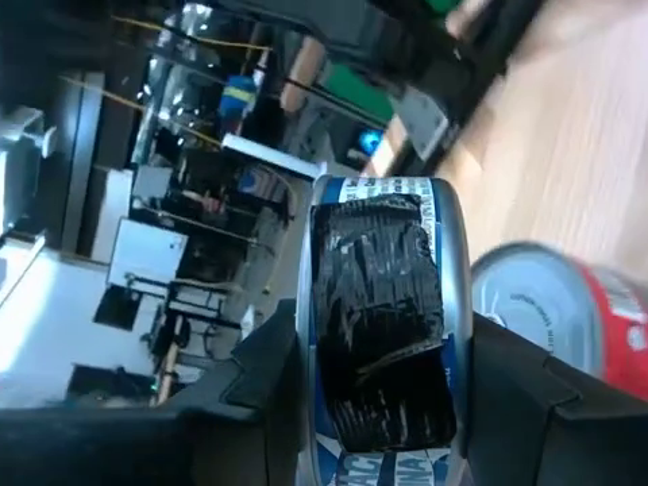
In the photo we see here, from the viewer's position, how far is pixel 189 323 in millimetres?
4178

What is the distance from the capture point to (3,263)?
4097mm

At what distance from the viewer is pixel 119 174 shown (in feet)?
14.37

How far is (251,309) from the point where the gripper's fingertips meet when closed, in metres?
4.48

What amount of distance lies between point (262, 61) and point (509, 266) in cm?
409.7

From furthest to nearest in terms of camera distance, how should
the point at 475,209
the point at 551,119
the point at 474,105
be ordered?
the point at 474,105 > the point at 475,209 > the point at 551,119

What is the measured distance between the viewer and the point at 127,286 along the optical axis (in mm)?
3904

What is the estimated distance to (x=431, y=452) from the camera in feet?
0.27

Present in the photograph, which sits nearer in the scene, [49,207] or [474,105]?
[474,105]

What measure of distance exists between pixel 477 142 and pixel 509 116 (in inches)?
4.34

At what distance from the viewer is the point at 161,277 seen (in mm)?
4500

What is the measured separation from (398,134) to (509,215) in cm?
34.0

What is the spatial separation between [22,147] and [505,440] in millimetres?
4979

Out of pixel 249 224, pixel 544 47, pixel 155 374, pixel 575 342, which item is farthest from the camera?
pixel 249 224

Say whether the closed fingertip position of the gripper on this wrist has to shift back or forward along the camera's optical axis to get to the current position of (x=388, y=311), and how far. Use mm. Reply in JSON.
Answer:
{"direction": "back", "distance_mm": 29}

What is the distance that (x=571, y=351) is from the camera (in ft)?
0.44

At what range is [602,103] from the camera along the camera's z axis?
0.24 metres

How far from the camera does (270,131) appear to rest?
3.91m

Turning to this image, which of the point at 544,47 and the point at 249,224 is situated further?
the point at 249,224

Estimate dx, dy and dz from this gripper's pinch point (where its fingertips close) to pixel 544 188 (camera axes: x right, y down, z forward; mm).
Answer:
(121, -53, 152)

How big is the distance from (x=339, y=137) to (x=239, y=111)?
200.1 cm

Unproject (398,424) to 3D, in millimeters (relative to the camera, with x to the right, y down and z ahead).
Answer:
(14, 34, 80)

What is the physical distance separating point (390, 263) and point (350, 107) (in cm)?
167.4

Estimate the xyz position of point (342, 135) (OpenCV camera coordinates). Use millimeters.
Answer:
(88, -513, 2097)

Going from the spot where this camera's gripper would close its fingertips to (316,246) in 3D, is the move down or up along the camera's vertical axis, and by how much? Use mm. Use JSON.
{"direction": "up", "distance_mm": 19}

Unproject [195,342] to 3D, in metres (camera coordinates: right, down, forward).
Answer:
(-1.233, 0.951, 4.189)

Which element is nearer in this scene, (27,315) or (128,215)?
(27,315)
